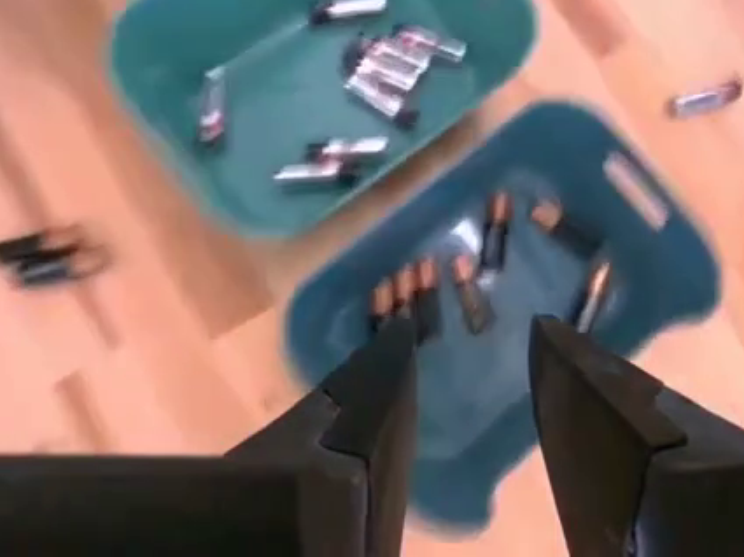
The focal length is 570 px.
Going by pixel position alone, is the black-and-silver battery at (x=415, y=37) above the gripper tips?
Yes.
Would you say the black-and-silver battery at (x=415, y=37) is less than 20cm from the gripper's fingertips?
No.
